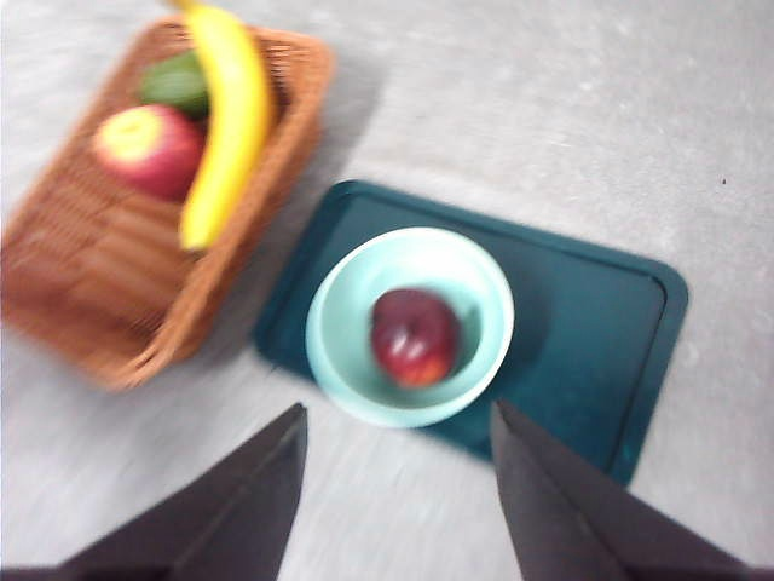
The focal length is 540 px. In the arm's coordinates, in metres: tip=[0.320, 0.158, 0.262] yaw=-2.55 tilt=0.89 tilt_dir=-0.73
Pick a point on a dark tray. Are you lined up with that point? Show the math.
Dark tray: pixel (595, 322)
Where the gripper would land if lowered vertically: (505, 516)
Offset right in the image ≈ 0.066 m
Offset up in the image ≈ 0.113 m
Image right, in the arm's axes = (cos(yaw), sin(yaw)) = (cos(-2.55), sin(-2.55)) = (-0.830, -0.558)
Image up, in the arm's axes = (-sin(yaw), cos(yaw)) = (0.558, -0.830)
Move = offset right * image right + offset up * image up = 0.066 * (-0.830, -0.558) + 0.113 * (0.558, -0.830) = (0.008, -0.131) m
Goal = tip + move = (0.320, 0.158) + (0.008, -0.131) = (0.328, 0.027) m
Distance to move = sqrt(0.008^2 + (-0.131)^2) = 0.131 m
Lined up (within 0.02 m)? 0.131 >= 0.02, so no
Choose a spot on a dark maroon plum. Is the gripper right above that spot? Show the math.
Dark maroon plum: pixel (414, 335)
Where the gripper would land if lowered vertically: (505, 516)
Offset right in the image ≈ -0.039 m
Offset up in the image ≈ 0.092 m
Image right, in the arm's axes = (cos(yaw), sin(yaw)) = (cos(-2.55), sin(-2.55)) = (-0.830, -0.558)
Image up, in the arm's axes = (-sin(yaw), cos(yaw)) = (0.558, -0.830)
Move = offset right * image right + offset up * image up = -0.039 * (-0.830, -0.558) + 0.092 * (0.558, -0.830) = (0.084, -0.055) m
Goal = tip + move = (0.320, 0.158) + (0.084, -0.055) = (0.404, 0.103) m
Distance to move = sqrt(0.084^2 + (-0.055)^2) = 0.100 m
Lined up (within 0.02 m)? 0.100 >= 0.02, so no
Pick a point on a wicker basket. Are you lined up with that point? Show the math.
Wicker basket: pixel (134, 259)
Where the gripper would land if lowered vertically: (505, 516)
Offset right in the image ≈ -0.280 m
Offset up in the image ≈ 0.194 m
Image right, in the arm's axes = (cos(yaw), sin(yaw)) = (cos(-2.55), sin(-2.55)) = (-0.830, -0.558)
Image up, in the arm's axes = (-sin(yaw), cos(yaw)) = (0.558, -0.830)
Move = offset right * image right + offset up * image up = -0.280 * (-0.830, -0.558) + 0.194 * (0.558, -0.830) = (0.341, -0.005) m
Goal = tip + move = (0.320, 0.158) + (0.341, -0.005) = (0.661, 0.153) m
Distance to move = sqrt(0.341^2 + (-0.005)^2) = 0.341 m
Lined up (within 0.02 m)? 0.341 >= 0.02, so no
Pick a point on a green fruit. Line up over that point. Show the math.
Green fruit: pixel (177, 85)
Where the gripper would land if lowered vertically: (505, 516)
Offset right in the image ≈ -0.220 m
Offset up in the image ≈ 0.306 m
Image right, in the arm's axes = (cos(yaw), sin(yaw)) = (cos(-2.55), sin(-2.55)) = (-0.830, -0.558)
Image up, in the arm's axes = (-sin(yaw), cos(yaw)) = (0.558, -0.830)
Move = offset right * image right + offset up * image up = -0.220 * (-0.830, -0.558) + 0.306 * (0.558, -0.830) = (0.353, -0.131) m
Goal = tip + move = (0.320, 0.158) + (0.353, -0.131) = (0.673, 0.027) m
Distance to move = sqrt(0.353^2 + (-0.131)^2) = 0.377 m
Lined up before the move (within 0.02 m)? 0.377 >= 0.02, so no
